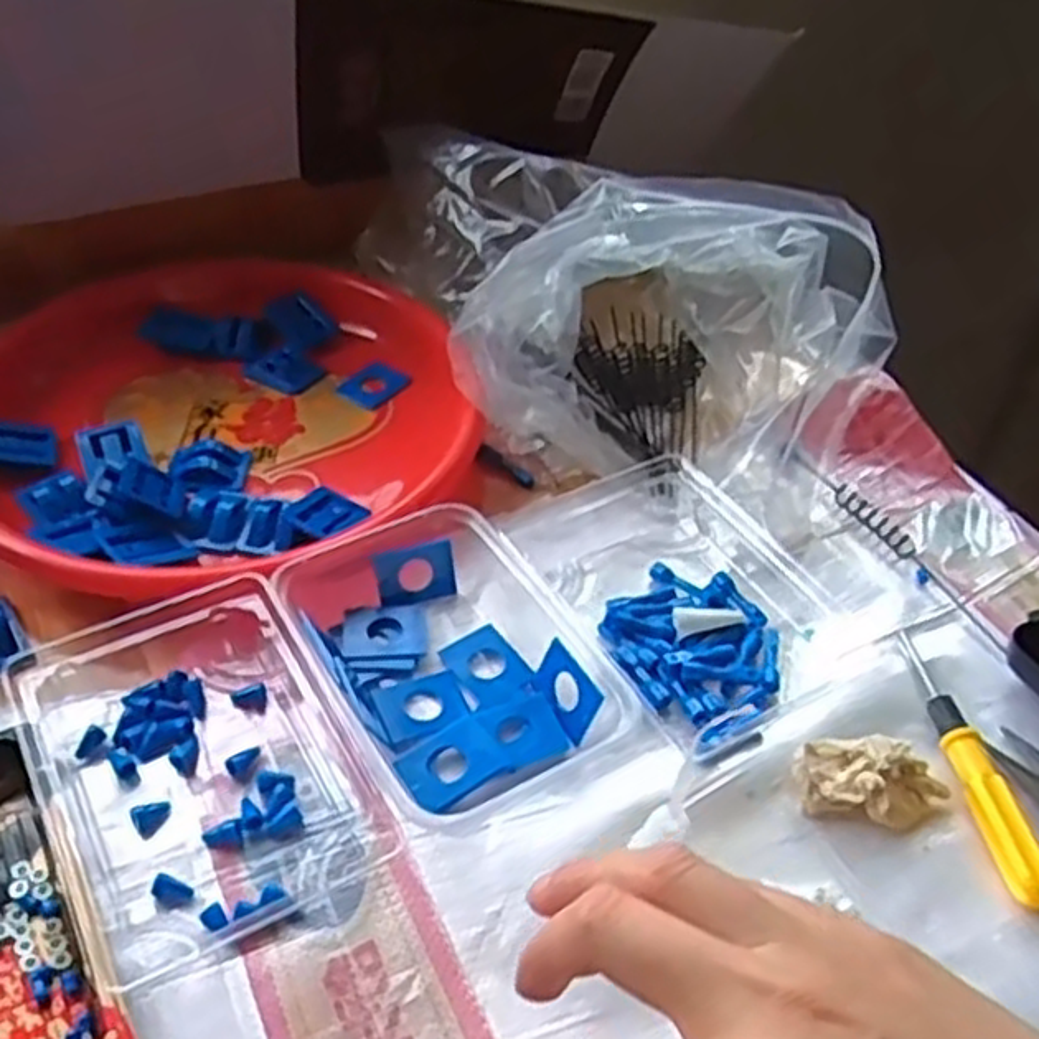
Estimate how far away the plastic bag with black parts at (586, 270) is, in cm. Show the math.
Endpoints: (359, 249), (896, 342)
Real span ≈ 33.9 cm
Span in pixels = √((896 − 359)² + (342 − 249)²) = 545 px
Focal length ≈ 1050 px
Depth = focal length × real span ÷ span in pixels = 1050 × 33.9 ÷ 545 = 65.3 cm
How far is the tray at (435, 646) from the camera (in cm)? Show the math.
Endpoints: (363, 533), (511, 801)
Real span ≈ 14.5 cm
Span in pixels = √((511 − 363)² + (801 − 533)²) = 306 px
Depth = focal length × real span ÷ span in pixels = 1050 × 14.5 ÷ 306 = 49.8 cm
